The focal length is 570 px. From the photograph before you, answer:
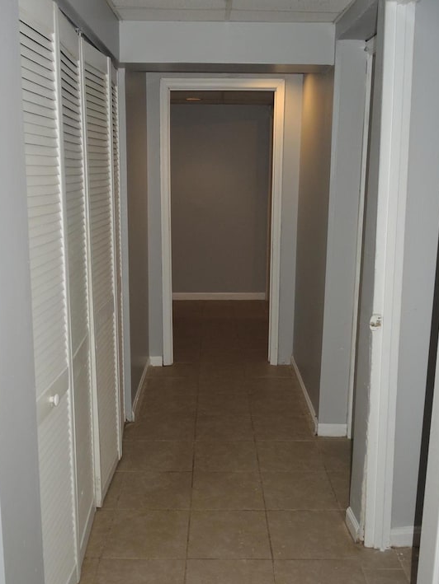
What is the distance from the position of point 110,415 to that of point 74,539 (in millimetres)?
798

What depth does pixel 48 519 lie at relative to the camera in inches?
69.4

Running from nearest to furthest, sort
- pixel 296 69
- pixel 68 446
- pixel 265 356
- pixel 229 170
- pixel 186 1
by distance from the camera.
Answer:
pixel 68 446
pixel 186 1
pixel 296 69
pixel 265 356
pixel 229 170

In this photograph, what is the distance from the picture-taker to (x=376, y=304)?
2.23 metres

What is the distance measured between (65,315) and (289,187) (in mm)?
2756

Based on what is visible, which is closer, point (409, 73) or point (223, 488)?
point (409, 73)

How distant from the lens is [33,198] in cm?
159

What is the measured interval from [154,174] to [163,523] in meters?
2.62

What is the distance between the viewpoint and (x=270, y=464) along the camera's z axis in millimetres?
3089

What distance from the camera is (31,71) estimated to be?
1.56m

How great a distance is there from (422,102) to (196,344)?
3381 millimetres

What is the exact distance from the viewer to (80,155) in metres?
2.19

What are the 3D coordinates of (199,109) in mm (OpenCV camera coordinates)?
(-226, -2033, 6299)

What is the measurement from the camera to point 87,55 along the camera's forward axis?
2265mm

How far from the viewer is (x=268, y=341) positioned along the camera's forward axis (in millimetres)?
4880

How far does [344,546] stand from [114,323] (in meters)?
1.48

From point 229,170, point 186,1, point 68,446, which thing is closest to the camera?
point 68,446

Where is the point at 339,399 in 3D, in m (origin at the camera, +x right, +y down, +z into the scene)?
(0.71, 0.64, 3.39)

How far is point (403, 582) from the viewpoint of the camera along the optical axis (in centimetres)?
221

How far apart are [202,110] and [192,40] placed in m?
3.43

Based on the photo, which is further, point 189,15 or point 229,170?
point 229,170

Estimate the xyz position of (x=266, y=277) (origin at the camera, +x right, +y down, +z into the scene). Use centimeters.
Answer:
(55, -17, 669)

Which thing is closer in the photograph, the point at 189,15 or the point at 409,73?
the point at 409,73
